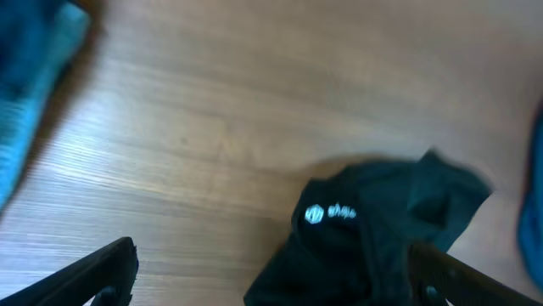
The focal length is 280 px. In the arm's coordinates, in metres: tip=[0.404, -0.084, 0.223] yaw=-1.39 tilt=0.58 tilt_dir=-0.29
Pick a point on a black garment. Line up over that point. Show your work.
Black garment: pixel (338, 247)
Where the gripper would land: (213, 192)
Offset right in the image ≈ 0.150 m
Offset up in the image ≈ -0.068 m
Image right, in the arm's axes = (cos(yaw), sin(yaw)) = (cos(-1.39), sin(-1.39)) = (0.180, -0.984)
Image up, in the arm's axes = (-sin(yaw), cos(yaw)) = (0.984, 0.180)
Move = offset right * image right + offset up * image up = 0.150 * (0.180, -0.984) + (-0.068) * (0.984, 0.180) = (-0.040, -0.160) m
New position = tip + move = (0.404, -0.084) + (-0.040, -0.160) = (0.364, -0.244) m
Length of the move = sqrt((-0.040)^2 + (-0.160)^2) = 0.165 m
Lined up before moving (within 0.02 m)? 0.165 >= 0.02, so no
